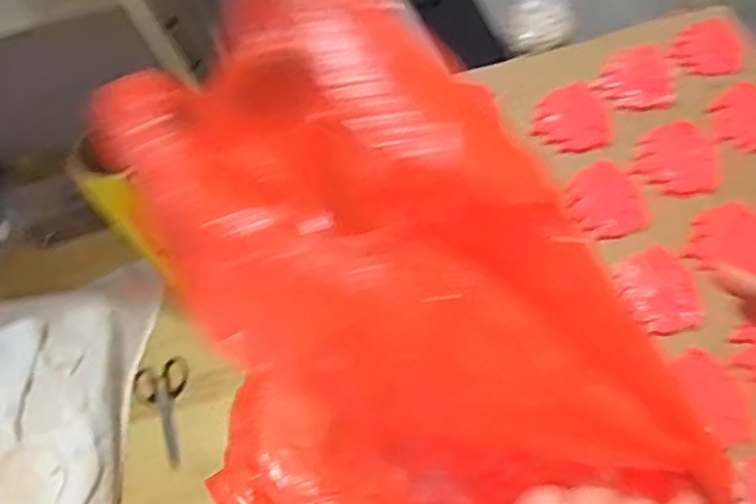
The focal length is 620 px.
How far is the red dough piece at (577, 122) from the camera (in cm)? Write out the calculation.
Edges: (530, 124), (613, 124)
Physical span: about 8.6 cm
Span in the image = 613 - 530 = 83 px
Distance = focal length * physical span / span in the image = 620 * 8.6 / 83 = 64.2 cm
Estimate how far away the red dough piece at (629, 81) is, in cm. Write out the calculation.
Edges: (593, 83), (676, 83)
Physical span: about 8.9 cm
Span in the image = 676 - 593 = 83 px
Distance = focal length * physical span / span in the image = 620 * 8.9 / 83 = 66.5 cm
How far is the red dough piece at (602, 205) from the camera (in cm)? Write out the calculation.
Edges: (592, 163), (622, 238)
Physical span: about 7.8 cm
Span in the image = sqrt((622 - 592)^2 + (238 - 163)^2) = 81 px
Distance = focal length * physical span / span in the image = 620 * 7.8 / 81 = 59.7 cm
